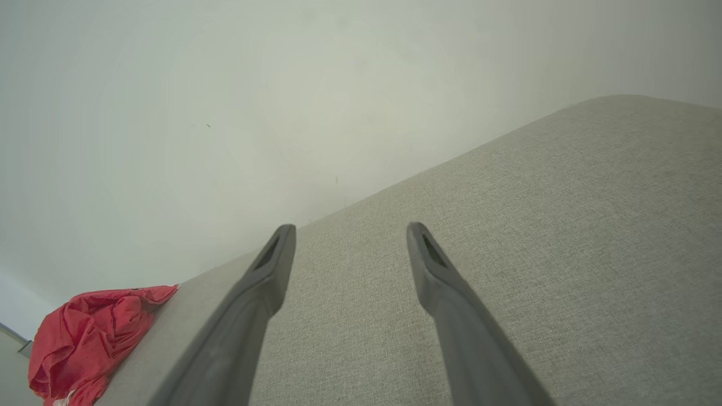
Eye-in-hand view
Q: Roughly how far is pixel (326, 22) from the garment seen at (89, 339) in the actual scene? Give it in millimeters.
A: 654 millimeters
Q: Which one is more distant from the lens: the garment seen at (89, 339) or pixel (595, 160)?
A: the garment seen at (89, 339)
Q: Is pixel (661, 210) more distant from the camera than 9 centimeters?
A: yes
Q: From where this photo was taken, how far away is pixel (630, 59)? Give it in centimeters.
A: 50.3 centimeters
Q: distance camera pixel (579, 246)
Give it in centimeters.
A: 21.3 centimeters
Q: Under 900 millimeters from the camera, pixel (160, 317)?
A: yes
